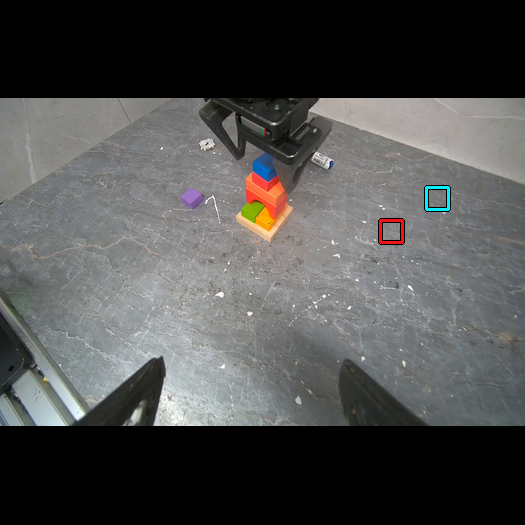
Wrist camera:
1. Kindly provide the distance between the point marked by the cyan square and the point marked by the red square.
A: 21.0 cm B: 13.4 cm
B: 13.4 cm
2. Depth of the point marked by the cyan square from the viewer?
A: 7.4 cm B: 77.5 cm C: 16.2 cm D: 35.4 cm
D: 35.4 cm
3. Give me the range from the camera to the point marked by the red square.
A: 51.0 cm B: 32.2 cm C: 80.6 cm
B: 32.2 cm
